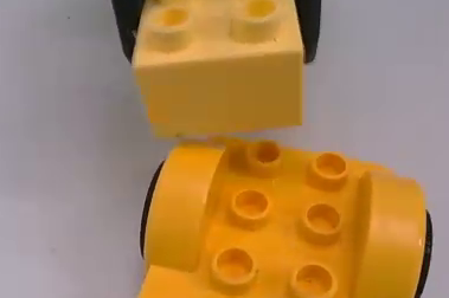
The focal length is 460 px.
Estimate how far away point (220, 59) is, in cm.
8.6
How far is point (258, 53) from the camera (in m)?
0.086
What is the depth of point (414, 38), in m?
0.187
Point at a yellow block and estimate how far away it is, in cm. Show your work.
Position in the image: (217, 63)
Edges: (133, 57), (301, 39)
Apparent size = √((301 − 133)² + (57 − 39)²) = 169 px
Real size ≈ 3.2 cm
Distance = focal length × real size ÷ apparent size = 460 × 3.2 ÷ 169 = 8.7 cm
